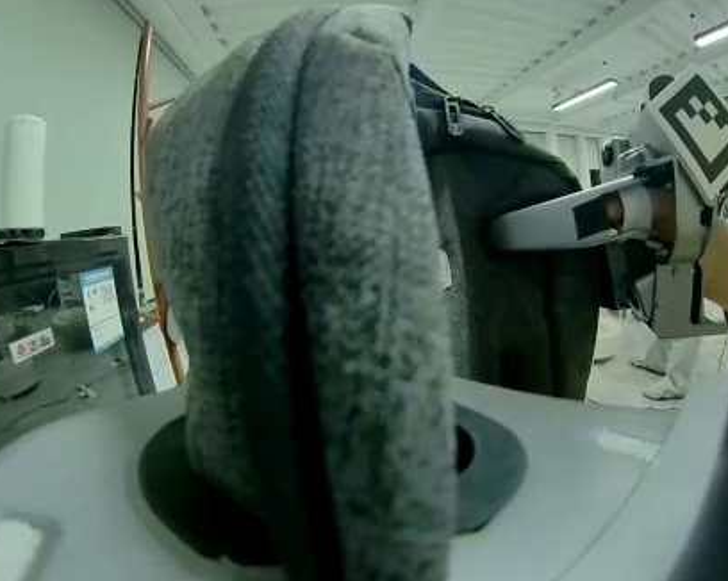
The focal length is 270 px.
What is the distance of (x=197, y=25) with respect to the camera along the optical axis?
1.19 m

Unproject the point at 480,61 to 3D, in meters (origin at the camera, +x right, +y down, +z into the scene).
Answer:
(1.460, -2.518, 2.329)

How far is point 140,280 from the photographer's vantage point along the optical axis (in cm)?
137.3

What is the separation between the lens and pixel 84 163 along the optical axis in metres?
0.78

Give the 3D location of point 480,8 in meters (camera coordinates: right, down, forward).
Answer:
(1.127, -2.298, 1.470)

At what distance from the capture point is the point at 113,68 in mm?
774

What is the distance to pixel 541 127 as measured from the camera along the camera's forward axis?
11.974ft

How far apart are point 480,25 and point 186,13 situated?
101.14 inches

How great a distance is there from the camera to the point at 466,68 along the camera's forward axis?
2493mm

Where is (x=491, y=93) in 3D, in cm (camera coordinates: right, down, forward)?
(196.9, -273.0, 313.7)

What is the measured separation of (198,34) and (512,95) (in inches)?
154.37

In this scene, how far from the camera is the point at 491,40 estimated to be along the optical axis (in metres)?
1.92

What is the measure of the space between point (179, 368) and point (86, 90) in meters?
1.44

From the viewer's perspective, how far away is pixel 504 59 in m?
2.27

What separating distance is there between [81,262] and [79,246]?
0.02 metres

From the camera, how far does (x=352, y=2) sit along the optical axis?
55.20 inches
